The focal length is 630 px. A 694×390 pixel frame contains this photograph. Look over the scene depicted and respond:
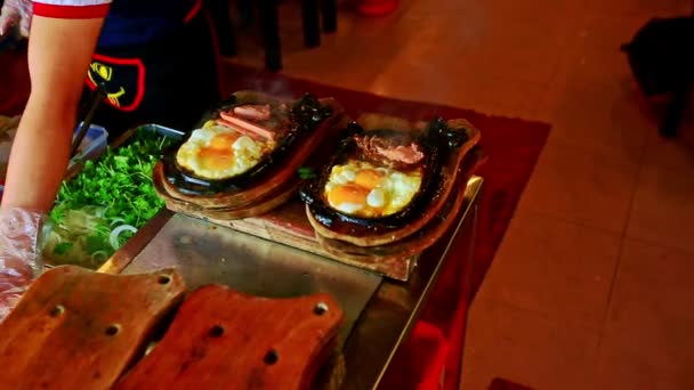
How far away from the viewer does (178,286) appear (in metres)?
0.80

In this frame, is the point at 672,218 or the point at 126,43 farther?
the point at 672,218

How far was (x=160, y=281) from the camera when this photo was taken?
2.66 feet

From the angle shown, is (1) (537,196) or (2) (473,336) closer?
(2) (473,336)

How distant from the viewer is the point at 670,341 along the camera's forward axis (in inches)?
70.2

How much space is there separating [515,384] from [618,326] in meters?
0.37

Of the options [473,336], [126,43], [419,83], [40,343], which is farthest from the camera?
[419,83]

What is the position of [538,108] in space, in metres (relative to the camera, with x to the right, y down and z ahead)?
(0.82, -0.37, 2.71)

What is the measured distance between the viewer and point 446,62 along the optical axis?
3041 mm

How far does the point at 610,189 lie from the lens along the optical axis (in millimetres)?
2287

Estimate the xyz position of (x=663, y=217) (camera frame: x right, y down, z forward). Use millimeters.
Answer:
(1088, 76, 2172)

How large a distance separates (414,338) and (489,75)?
6.59ft

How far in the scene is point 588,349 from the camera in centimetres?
178

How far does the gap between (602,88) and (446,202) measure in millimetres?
2196

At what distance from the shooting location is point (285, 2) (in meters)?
3.74

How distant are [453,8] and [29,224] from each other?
9.62 feet

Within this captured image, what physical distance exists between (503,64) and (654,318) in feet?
4.97

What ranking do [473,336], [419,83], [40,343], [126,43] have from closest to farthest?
1. [40,343]
2. [126,43]
3. [473,336]
4. [419,83]

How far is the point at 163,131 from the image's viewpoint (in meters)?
1.32

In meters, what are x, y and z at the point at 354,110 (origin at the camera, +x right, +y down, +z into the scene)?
(0.03, -0.37, 2.76)

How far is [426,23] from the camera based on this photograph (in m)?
3.38

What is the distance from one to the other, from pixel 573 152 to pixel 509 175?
30 centimetres

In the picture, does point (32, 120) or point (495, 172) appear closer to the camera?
point (32, 120)
